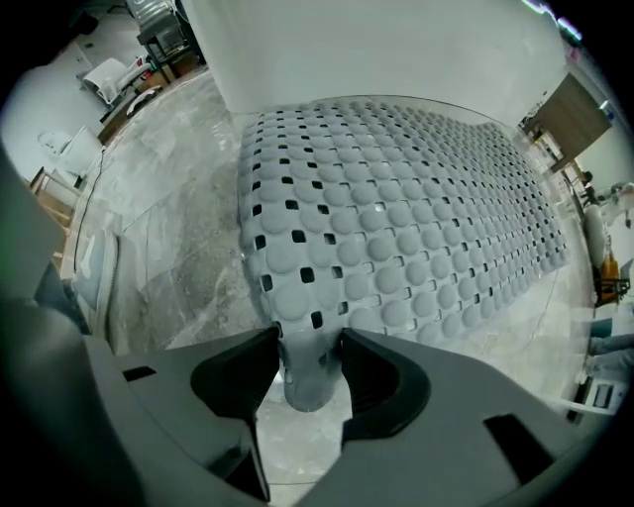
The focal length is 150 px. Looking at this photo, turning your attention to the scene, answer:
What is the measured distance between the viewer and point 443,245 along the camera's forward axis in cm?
11.6

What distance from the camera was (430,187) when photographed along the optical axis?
0.13 meters

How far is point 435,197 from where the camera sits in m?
0.12

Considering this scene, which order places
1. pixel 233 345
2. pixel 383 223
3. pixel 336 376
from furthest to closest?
1. pixel 383 223
2. pixel 336 376
3. pixel 233 345

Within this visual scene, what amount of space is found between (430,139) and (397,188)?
0.12 m

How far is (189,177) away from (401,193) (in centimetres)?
26.6

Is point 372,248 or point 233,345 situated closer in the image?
point 233,345

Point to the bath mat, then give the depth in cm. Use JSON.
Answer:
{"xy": [397, 218], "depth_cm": 11.9}

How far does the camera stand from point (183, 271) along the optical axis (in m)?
0.13

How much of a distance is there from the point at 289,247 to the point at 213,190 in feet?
0.43

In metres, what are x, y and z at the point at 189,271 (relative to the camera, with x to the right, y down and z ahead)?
(-0.129, 0.018, 0.129)

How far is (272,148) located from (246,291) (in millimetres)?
138

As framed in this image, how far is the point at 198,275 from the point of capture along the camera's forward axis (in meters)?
0.13

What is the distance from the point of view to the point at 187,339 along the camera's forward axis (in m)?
0.11

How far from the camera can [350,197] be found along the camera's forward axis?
12.1 cm

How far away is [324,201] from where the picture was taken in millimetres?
119

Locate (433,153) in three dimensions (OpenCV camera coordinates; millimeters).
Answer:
(146, -124, 136)

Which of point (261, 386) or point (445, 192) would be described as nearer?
point (261, 386)
